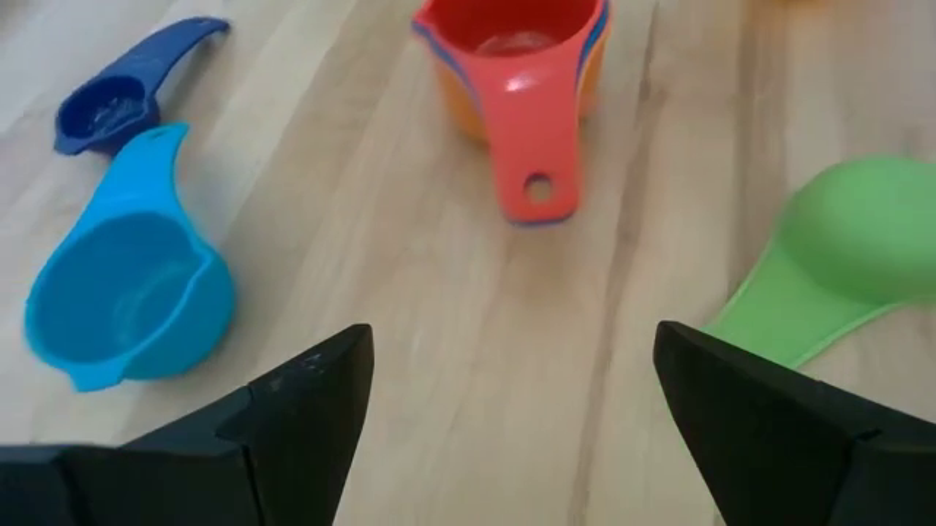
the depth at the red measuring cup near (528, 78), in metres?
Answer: 0.189
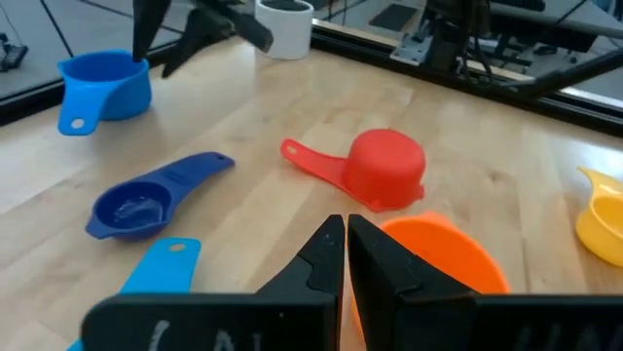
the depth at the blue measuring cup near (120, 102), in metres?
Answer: 0.324
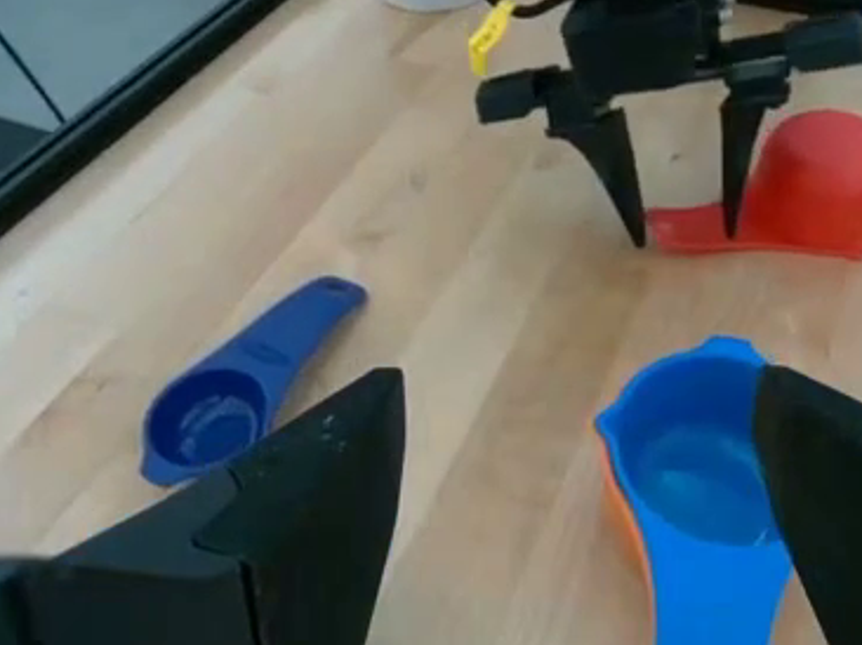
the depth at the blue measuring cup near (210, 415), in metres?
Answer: 0.339
